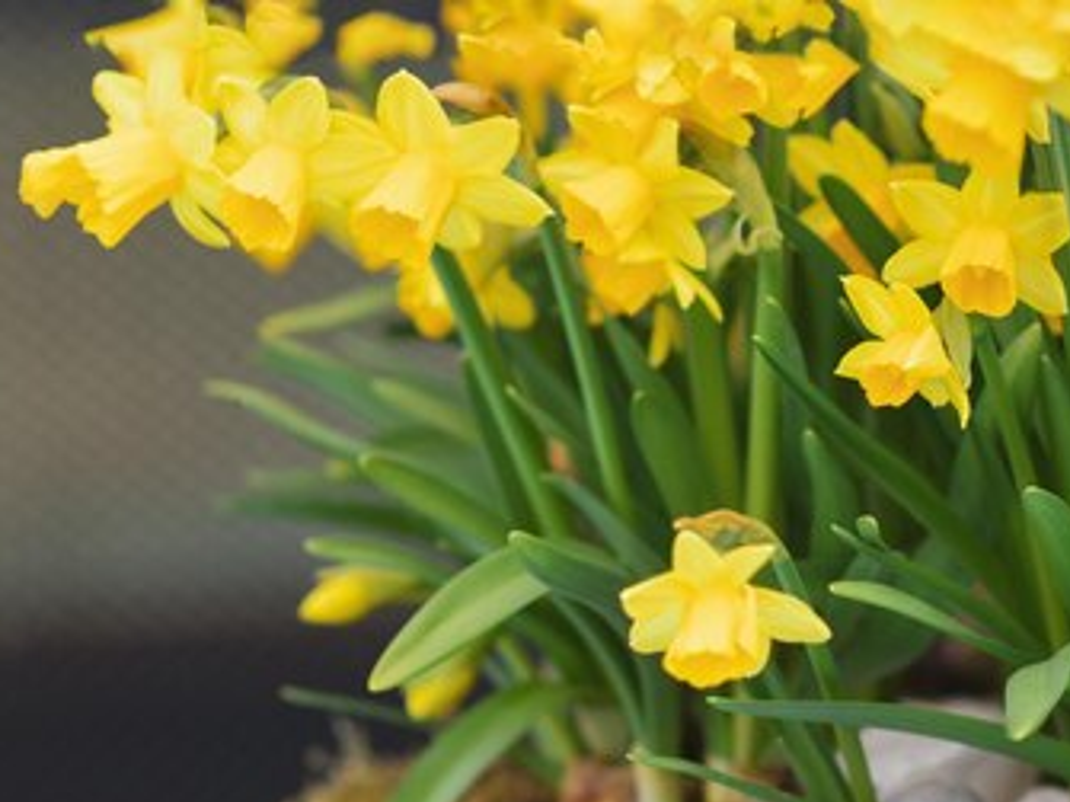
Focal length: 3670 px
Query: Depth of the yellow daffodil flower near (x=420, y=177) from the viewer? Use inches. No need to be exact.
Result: about 25 inches
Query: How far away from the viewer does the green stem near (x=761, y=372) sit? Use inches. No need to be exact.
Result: about 27 inches
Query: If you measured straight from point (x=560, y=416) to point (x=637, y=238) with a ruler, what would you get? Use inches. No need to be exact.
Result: about 4 inches
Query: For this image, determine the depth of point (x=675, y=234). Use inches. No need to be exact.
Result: about 26 inches
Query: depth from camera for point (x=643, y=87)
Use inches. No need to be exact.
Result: about 24 inches
